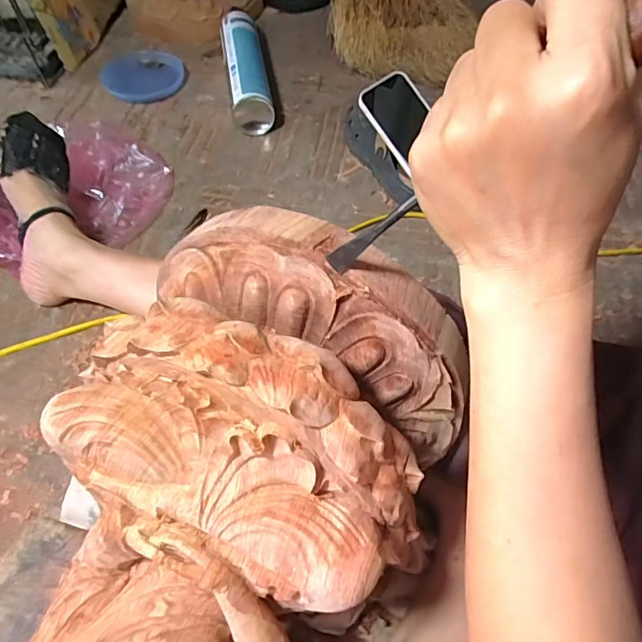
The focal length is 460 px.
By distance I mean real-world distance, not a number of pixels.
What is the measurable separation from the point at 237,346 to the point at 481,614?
162mm

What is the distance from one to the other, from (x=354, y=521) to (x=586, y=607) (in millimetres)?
108

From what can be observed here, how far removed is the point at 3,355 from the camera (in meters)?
0.519

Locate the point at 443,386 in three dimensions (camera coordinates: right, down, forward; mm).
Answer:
(77, 41, 292)

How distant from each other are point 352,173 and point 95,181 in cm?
36.2

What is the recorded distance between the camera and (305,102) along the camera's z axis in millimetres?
782

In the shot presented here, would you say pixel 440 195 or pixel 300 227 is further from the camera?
pixel 300 227

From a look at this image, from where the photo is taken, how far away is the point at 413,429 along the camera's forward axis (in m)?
0.313

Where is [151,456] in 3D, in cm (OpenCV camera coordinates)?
(-9.9, 7.9, 26.8)

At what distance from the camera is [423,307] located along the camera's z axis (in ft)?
0.932

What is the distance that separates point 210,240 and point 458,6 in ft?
2.615

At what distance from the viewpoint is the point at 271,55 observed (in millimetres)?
860

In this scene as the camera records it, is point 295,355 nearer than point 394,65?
Yes

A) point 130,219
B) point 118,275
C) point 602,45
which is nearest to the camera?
point 602,45

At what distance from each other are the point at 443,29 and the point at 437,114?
2.602 feet

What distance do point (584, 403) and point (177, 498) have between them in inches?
8.42

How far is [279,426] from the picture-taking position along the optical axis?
236 mm

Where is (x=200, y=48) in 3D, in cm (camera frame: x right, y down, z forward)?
(-22.3, -50.3, 85.3)

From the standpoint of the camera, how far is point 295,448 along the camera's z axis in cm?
23.5

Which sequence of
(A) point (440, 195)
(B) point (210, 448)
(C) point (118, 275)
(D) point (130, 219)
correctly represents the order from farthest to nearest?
1. (D) point (130, 219)
2. (C) point (118, 275)
3. (B) point (210, 448)
4. (A) point (440, 195)

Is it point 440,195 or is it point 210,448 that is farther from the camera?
point 210,448

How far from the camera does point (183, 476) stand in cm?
27.1

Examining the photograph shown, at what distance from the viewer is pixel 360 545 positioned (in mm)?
232
